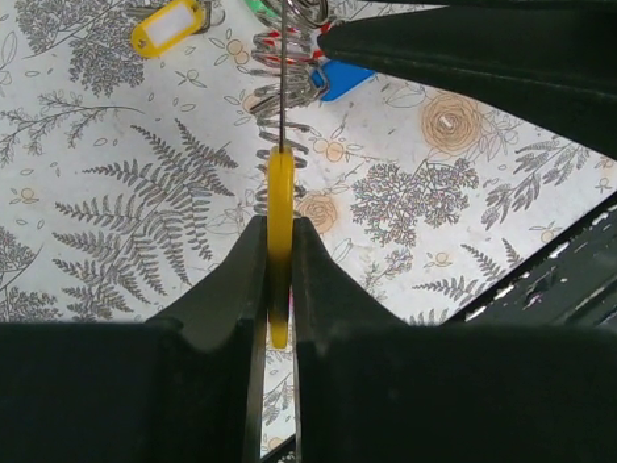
Is the strip of image to the left of the yellow-tagged key seen at (180, 19) wider than the strip to its right?
[A] no
[B] yes
A
Going by the picture, should the yellow-tagged key seen at (180, 19) be shifted right or left to make it less off-centre?
[A] left
[B] right
B
